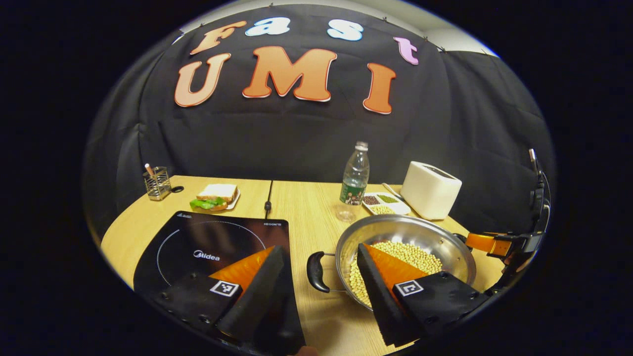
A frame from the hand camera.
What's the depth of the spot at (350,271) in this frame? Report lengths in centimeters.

21.3 cm

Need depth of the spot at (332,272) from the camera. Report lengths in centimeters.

23.2 cm

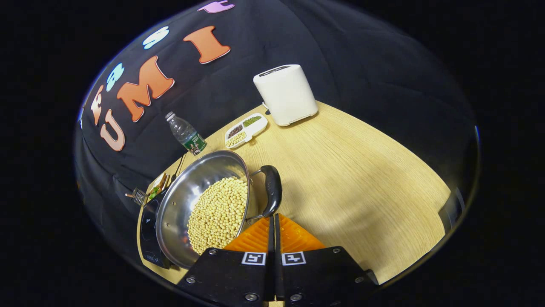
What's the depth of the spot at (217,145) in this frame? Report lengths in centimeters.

51.5 cm

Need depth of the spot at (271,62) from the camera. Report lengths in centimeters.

56.3 cm

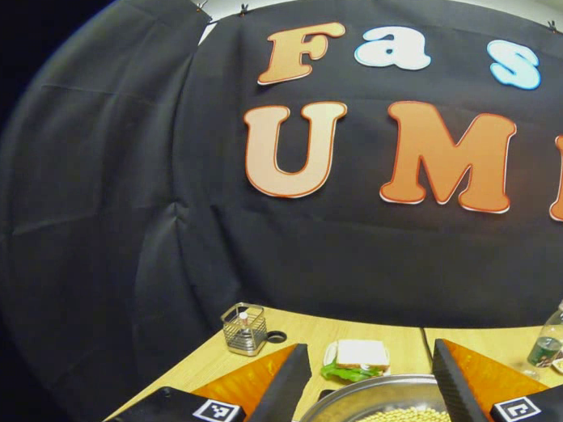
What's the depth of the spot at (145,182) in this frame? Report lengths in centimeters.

69.3 cm

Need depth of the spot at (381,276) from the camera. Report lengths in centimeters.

65.2 cm

